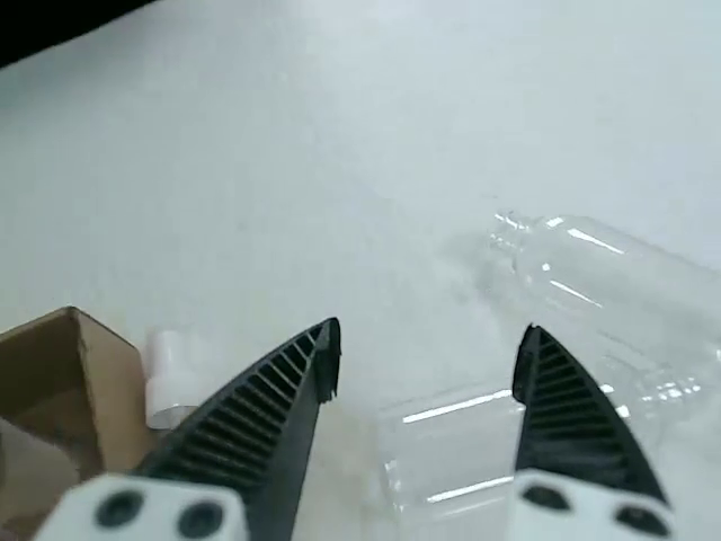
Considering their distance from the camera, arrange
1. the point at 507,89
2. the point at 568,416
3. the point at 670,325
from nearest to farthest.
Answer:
the point at 568,416, the point at 670,325, the point at 507,89

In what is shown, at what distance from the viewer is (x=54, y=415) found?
0.739ft

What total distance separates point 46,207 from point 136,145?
0.061 meters

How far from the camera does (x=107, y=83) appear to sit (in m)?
0.340

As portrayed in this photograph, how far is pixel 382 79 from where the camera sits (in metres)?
0.313

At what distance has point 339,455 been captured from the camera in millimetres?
206

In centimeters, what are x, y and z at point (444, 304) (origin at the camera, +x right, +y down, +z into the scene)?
(3.5, 1.6, 23.5)

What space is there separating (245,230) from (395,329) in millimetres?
98

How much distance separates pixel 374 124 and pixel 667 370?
0.194 m

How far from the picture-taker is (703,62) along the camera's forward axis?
0.292m

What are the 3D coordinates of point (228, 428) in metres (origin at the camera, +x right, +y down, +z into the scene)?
(-0.026, 0.029, 0.093)

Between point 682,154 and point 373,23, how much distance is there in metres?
0.207

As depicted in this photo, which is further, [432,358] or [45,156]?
[45,156]

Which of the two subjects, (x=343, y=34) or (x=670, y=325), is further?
(x=343, y=34)

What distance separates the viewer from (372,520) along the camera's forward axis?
7.67 inches

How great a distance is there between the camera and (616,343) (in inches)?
8.55

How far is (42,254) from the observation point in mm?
273

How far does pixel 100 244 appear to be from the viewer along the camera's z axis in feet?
0.892

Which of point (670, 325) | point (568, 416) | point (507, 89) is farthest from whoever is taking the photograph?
point (507, 89)

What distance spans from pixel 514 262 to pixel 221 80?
221 millimetres

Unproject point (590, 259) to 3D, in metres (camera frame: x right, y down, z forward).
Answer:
(0.103, -0.005, 0.237)

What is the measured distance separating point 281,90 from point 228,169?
0.067 metres

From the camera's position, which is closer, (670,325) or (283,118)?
(670,325)
